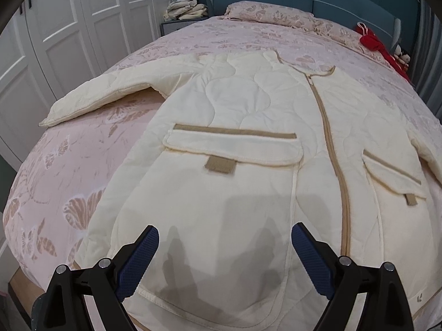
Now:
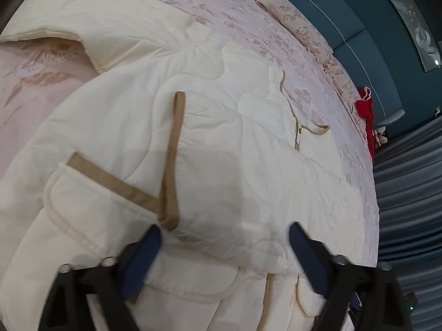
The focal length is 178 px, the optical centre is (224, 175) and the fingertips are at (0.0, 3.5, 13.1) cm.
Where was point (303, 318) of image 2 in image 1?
[393, 196]
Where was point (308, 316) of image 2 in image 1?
[397, 193]
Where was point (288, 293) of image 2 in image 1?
[360, 172]
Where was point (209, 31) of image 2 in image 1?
[213, 56]
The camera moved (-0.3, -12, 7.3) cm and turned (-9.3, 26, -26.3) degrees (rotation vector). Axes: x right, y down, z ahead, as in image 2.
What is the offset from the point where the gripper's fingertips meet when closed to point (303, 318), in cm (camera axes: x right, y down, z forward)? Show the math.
Match in image 1: (393, 196)
Lens distortion: too large to triangulate
Estimated depth ~ 16.0 cm
Right of the camera ~ 10.5 cm
Down from the camera ~ 18.9 cm
From the fingertips = (right, down, depth) - fingertips = (10.5, 18.9, 16.0) - (0.0, 3.5, 13.1) = (10.5, 15.4, 2.9) cm
Would the fingertips close on that exact spot? no
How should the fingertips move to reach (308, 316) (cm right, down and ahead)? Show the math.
Match in image 1: (397, 193)
Lens distortion: too large to triangulate
Estimated depth ~ 16.5 cm
Right of the camera ~ 11.6 cm
Down from the camera ~ 19.3 cm
From the fingertips = (right, down, depth) - fingertips = (11.6, 19.3, 16.5) - (0.0, 3.5, 13.1) = (11.6, 15.8, 3.4) cm
Would the fingertips close on that exact spot? no
